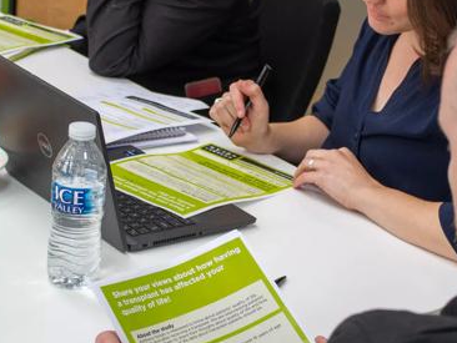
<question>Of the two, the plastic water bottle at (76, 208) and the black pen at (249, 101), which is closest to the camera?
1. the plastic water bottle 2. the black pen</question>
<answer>1.</answer>
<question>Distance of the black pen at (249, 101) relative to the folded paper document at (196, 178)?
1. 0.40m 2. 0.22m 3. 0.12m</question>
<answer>2.</answer>
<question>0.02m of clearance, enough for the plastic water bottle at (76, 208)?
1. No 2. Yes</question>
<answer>1.</answer>
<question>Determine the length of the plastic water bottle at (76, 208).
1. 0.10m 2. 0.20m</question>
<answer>2.</answer>
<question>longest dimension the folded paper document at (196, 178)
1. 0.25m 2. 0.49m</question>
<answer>1.</answer>
